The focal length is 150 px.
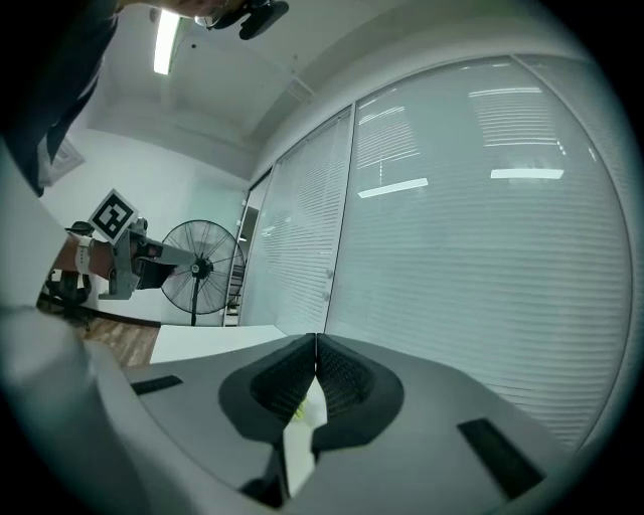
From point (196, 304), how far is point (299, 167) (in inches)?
56.01

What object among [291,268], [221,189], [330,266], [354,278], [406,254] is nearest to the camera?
[406,254]

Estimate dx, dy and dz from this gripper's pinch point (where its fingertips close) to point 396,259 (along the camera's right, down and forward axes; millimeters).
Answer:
(252, -47, 362)

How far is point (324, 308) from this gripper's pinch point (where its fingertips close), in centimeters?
54.6

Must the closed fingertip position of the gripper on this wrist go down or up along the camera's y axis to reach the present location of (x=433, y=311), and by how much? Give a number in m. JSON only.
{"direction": "down", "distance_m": 0.099}

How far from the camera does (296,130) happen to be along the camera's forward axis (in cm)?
132.6

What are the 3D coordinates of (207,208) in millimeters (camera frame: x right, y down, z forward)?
(-1594, -677, 1777)

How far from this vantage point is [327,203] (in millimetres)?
774

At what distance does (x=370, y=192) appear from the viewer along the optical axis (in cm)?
59.5

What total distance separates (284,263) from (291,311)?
30.6cm

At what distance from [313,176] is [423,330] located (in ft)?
3.302

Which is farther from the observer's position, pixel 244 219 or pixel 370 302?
pixel 244 219

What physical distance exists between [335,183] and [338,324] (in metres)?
0.688

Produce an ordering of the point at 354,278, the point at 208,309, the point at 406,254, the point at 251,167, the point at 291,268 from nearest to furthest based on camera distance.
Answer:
1. the point at 406,254
2. the point at 354,278
3. the point at 291,268
4. the point at 208,309
5. the point at 251,167

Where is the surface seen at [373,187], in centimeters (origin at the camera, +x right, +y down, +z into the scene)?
(21.7, -29.3, 58.9)

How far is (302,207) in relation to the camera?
3.080 ft

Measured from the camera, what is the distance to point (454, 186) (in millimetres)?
367

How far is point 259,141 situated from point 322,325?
2.977 metres

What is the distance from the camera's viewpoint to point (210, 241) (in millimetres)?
1060

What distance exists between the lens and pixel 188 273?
3.267 feet

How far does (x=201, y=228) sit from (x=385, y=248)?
1.289 m

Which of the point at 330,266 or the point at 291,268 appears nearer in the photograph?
the point at 330,266

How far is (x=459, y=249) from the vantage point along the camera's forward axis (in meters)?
0.339

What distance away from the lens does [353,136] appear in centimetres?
74.3

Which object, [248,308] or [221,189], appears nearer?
[248,308]

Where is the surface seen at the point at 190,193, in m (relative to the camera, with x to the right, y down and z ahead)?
(-1.808, -0.876, 1.616)

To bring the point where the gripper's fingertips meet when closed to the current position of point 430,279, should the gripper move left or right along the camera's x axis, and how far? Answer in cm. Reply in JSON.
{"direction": "right", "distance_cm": 31.9}
